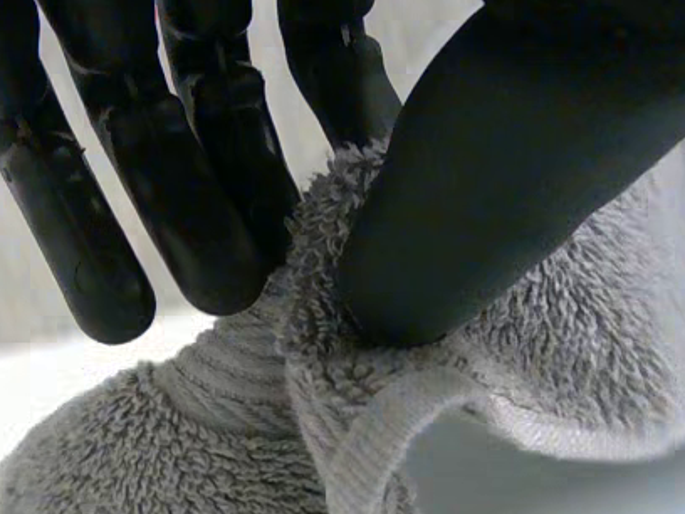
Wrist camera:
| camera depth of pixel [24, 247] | 582 mm |
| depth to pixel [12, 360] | 588 mm |
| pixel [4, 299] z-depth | 587 mm |
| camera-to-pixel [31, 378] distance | 548 mm |
